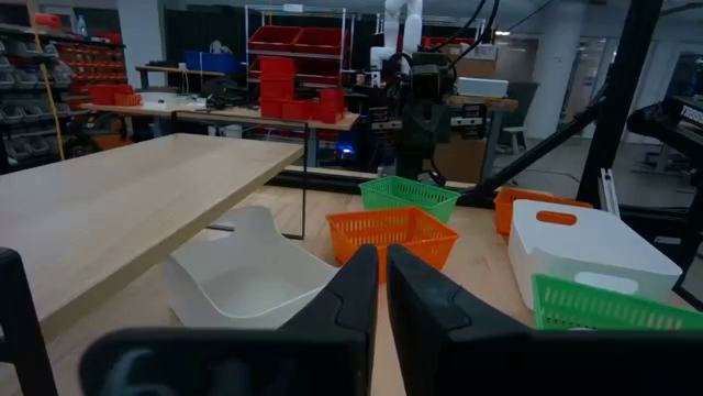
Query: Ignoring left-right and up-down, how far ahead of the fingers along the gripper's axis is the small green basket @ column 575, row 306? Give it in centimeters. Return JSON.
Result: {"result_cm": 21.6}
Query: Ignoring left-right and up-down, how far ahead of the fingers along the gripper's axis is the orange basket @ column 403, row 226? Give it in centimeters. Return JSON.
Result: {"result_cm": 40.7}
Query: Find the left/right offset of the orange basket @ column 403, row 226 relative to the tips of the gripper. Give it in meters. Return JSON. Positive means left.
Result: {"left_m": -0.065}
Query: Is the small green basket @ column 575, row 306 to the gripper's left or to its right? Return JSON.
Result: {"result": "right"}
